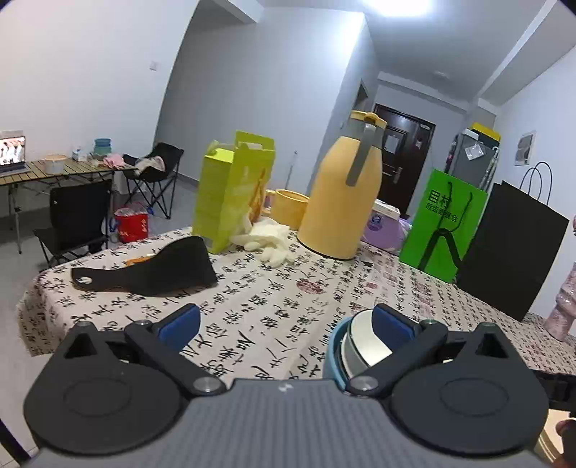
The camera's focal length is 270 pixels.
Operator: How far away does pixel (291, 152) sit from the point where this was shot?
Robot: ~3.05 m.
Operator: Is pixel (98, 99) at less than 3 m from the camera? Yes or no?
Robot: Yes.
Operator: camera to pixel (318, 386) distance pls
Robot: ~0.06 m.
